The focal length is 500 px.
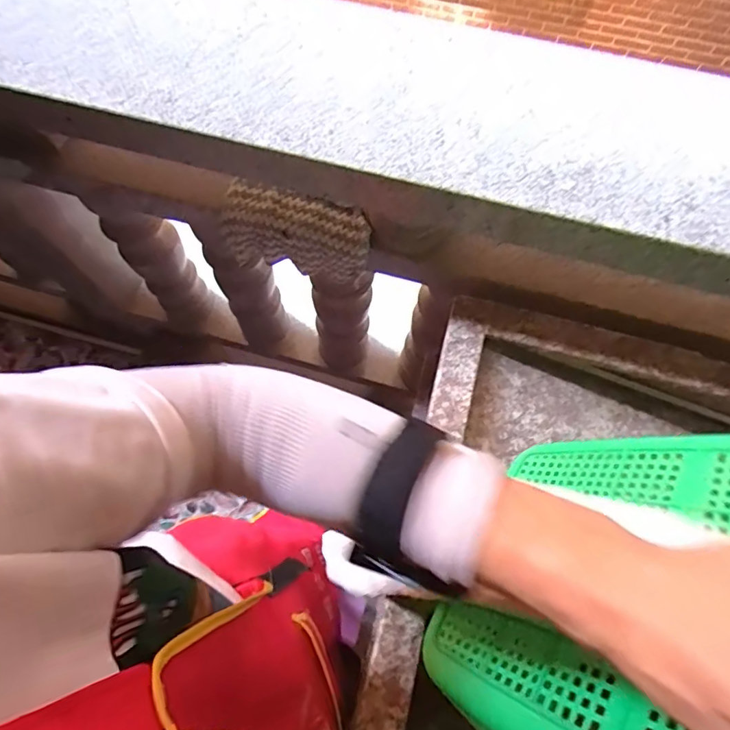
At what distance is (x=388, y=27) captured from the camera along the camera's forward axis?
0.486 metres

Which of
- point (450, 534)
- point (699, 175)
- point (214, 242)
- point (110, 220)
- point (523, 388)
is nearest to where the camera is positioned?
point (450, 534)

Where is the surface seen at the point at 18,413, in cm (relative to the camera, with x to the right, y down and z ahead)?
(-12.7, 1.8, 17.7)

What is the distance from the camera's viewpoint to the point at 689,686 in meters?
0.165

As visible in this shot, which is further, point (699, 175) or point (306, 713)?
point (699, 175)

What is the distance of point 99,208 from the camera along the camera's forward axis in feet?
2.487

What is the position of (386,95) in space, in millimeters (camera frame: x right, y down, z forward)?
(20, -257, 462)

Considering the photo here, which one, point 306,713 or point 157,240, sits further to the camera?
point 157,240

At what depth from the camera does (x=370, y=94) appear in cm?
46.1

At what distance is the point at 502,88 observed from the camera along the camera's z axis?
1.522ft

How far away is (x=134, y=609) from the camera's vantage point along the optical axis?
0.673 ft

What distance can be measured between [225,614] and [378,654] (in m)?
0.262

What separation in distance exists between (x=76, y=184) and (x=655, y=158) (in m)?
0.731

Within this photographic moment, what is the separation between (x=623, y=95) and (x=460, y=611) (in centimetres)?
46.7

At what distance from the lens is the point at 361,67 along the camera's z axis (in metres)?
0.480

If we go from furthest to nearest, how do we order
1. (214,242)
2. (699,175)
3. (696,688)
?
(214,242) > (699,175) > (696,688)

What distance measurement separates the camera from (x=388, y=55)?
1.578ft

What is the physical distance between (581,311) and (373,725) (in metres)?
0.462

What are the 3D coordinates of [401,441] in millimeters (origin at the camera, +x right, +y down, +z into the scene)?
(16, 34, 225)

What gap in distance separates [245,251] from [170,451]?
20.42 inches

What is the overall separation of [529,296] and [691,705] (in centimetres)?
46.8

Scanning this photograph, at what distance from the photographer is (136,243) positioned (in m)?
0.829

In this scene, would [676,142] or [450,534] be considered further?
[676,142]
